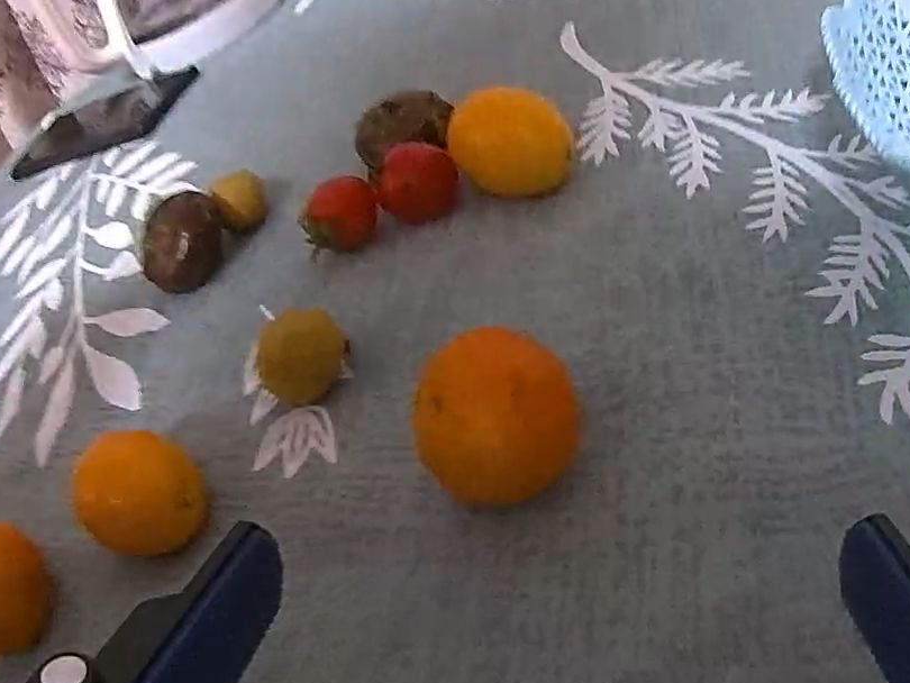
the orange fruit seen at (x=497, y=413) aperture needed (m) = 0.04
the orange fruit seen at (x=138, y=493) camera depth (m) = 0.15
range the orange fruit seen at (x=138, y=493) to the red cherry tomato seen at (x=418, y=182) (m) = 0.14
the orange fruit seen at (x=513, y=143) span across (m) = 0.04
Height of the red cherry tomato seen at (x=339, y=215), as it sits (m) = 0.02
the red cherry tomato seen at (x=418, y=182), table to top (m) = 0.02
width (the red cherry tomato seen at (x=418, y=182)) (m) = 0.03
